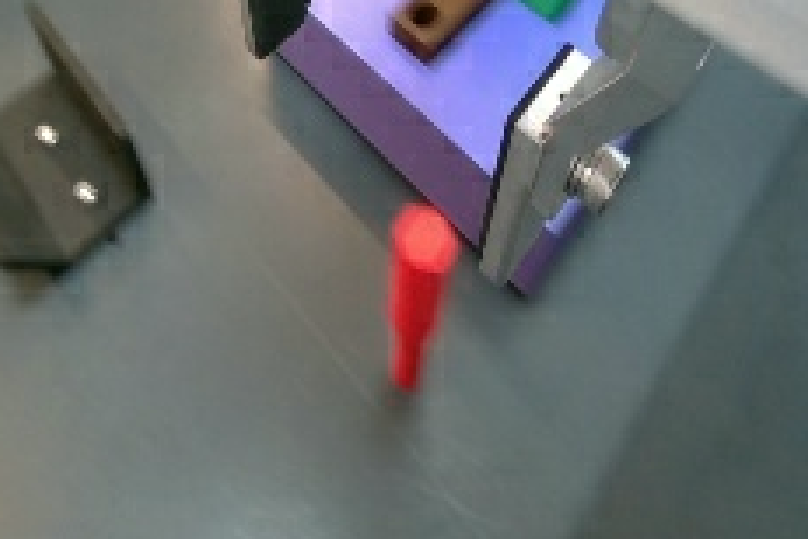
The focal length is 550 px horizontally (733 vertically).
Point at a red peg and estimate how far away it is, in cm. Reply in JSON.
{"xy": [424, 246], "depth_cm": 20.8}
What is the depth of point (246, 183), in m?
0.349
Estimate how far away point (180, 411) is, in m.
0.286
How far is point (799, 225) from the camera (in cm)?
29.9
